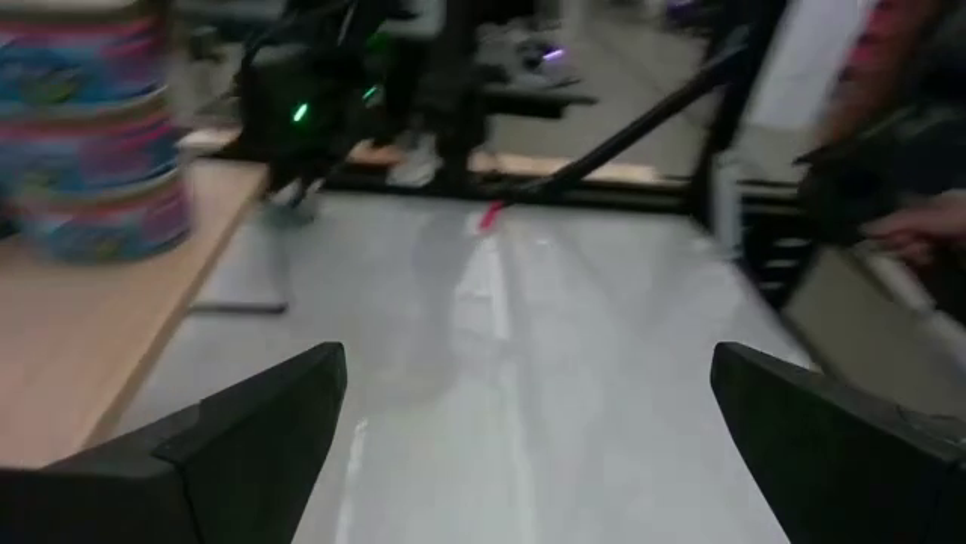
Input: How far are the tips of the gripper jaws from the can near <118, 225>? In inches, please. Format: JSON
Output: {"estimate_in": 9.6}
